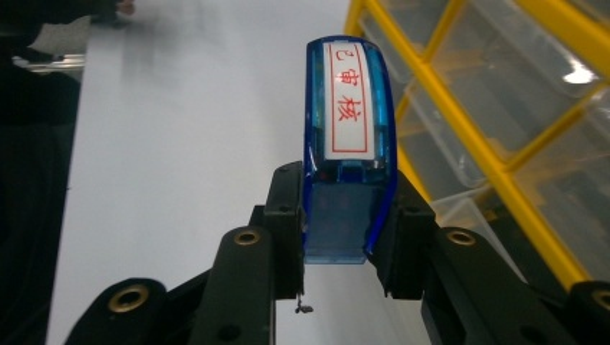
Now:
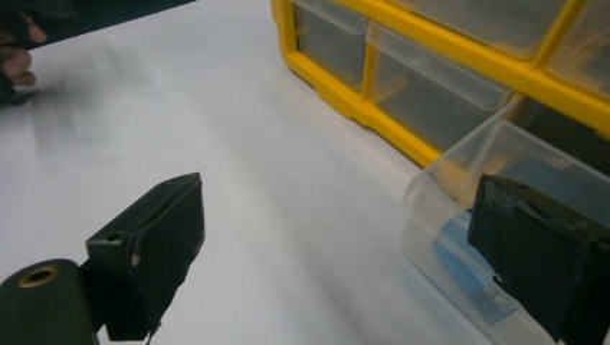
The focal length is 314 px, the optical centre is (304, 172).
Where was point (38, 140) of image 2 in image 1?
[123, 66]
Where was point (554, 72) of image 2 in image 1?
[516, 180]
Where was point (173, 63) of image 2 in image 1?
[246, 35]
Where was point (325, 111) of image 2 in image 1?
hidden
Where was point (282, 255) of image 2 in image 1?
hidden
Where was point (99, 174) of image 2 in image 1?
[163, 113]
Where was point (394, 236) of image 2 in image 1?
hidden
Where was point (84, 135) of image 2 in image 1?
[158, 75]
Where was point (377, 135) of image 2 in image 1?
hidden
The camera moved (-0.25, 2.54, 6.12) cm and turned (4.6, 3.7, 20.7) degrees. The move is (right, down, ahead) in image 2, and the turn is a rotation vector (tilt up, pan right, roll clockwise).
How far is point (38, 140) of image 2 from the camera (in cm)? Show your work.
In image 1: (123, 66)
Lens distortion: small
Corrected for the turn = (123, 66) rotated by (-4.6, -3.7, -20.7) degrees = (76, 165)
Parallax in x = 76 - 38 = 38 px
Pixels from centre = 76 - 304 = -228 px
Depth = (focal length * move right - pixels from centre * move ahead) / parallax = (314 * (-0.25) - (-228) * 6.12) / 38 = (-78.5 - (-1395.36)) / 38 = 1316.86 / 38 = 34.7 cm
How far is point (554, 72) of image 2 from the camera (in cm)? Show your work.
In image 1: (516, 180)
Lens distortion: small
Corrected for the turn = (516, 180) rotated by (-4.6, -3.7, -20.7) degrees = (481, 135)
Parallax in x = 481 - 554 = -73 px
Pixels from centre = 481 - 304 = 177 px
Depth = (focal length * move right - pixels from centre * move ahead) / parallax = (314 * (-0.25) - 177 * 6.12) / (-73) = (-78.5 - 1083.24) / (-73) = -1161.74 / (-73) = 15.9 cm
